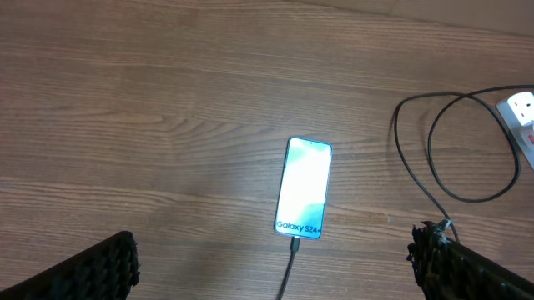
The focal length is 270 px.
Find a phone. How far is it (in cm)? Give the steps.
Position in the image: (299, 217)
Endpoints: (296, 235), (312, 140)
Size in pixels = sqrt((312 - 296)^2 + (235 - 140)^2) = 96 px
True size ≈ 15.7 cm
Distance = focal length * true size / size in pixels = 270 * 15.7 / 96 = 44.2 cm
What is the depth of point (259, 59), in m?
0.485
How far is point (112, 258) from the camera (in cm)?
8.5
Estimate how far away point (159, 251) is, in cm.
40.8
